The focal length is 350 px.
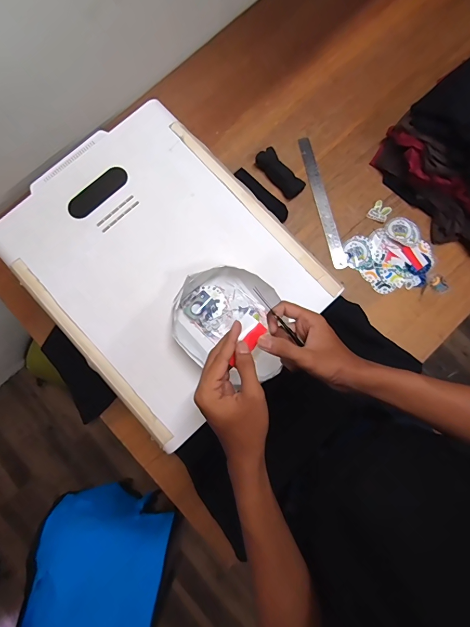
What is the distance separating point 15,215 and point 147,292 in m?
0.28

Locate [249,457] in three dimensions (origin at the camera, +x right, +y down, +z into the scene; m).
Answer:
(0.016, 0.156, 0.377)

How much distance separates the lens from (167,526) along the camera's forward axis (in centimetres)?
91.2

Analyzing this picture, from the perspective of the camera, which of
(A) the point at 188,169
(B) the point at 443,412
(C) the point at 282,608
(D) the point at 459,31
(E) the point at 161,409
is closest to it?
(C) the point at 282,608

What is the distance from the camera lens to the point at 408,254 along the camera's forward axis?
2.492 feet

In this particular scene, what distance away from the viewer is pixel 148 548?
2.960ft

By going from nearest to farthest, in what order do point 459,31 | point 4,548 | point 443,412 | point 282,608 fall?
point 282,608
point 443,412
point 459,31
point 4,548

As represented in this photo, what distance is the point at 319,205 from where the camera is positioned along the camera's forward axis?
783 millimetres

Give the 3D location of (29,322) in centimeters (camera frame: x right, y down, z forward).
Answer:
(-44.8, 1.9, 75.5)

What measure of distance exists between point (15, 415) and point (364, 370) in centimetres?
158.7

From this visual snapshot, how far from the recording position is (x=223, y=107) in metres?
0.86

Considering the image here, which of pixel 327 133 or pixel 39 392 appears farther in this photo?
pixel 39 392

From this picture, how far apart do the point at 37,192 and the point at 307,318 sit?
0.53 metres

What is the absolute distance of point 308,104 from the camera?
0.83 m

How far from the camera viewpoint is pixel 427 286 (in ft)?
2.47

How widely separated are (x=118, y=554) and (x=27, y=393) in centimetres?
88.8

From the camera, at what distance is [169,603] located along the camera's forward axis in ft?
4.34

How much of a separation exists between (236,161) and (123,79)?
36.8 centimetres

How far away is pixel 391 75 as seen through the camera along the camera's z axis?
87.2 centimetres

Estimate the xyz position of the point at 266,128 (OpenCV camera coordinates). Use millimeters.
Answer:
(73, -433, 810)

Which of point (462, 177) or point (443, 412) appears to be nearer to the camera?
point (443, 412)

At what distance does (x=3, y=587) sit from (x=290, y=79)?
2.05m

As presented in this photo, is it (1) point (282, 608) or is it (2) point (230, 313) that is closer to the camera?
(1) point (282, 608)
